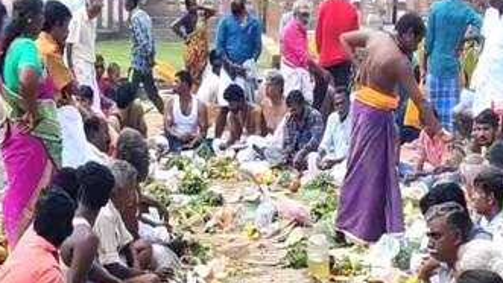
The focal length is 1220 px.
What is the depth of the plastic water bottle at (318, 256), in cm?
853.9
